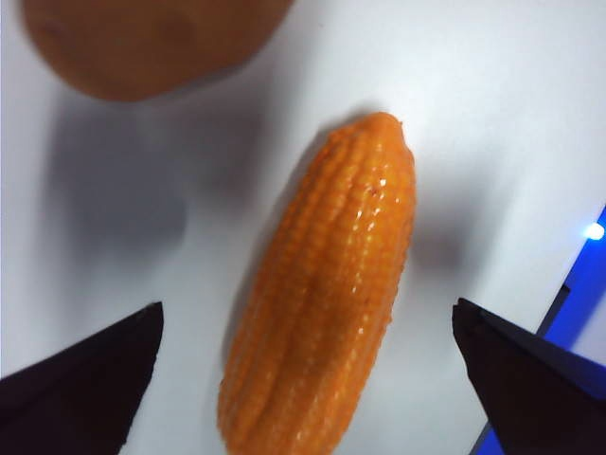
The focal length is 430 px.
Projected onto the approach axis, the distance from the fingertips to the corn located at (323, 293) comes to 0.011 m.
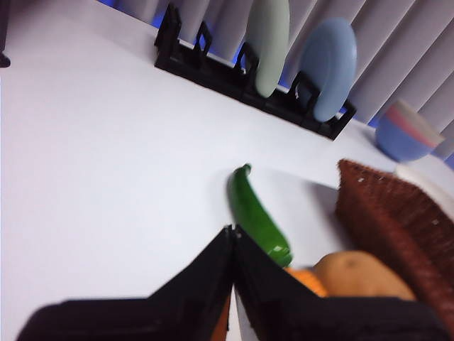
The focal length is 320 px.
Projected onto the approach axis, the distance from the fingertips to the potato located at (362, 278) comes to 0.103 m.
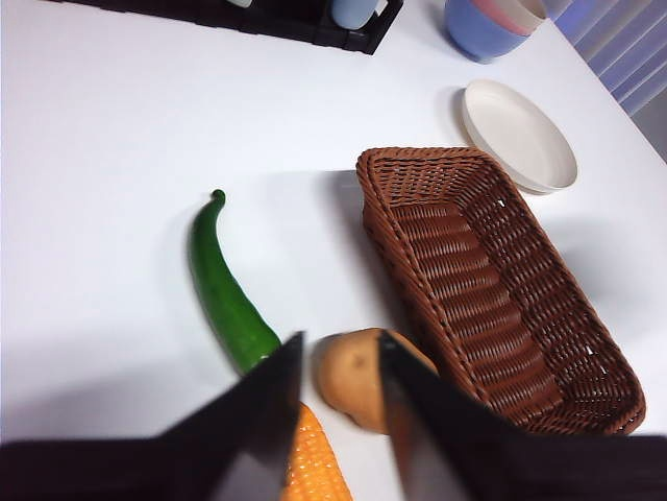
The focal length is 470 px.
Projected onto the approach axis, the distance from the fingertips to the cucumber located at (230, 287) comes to 0.179 m.
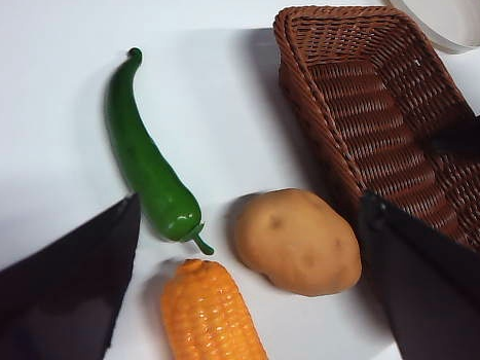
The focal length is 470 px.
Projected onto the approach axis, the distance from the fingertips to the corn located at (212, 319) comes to 0.092 m.
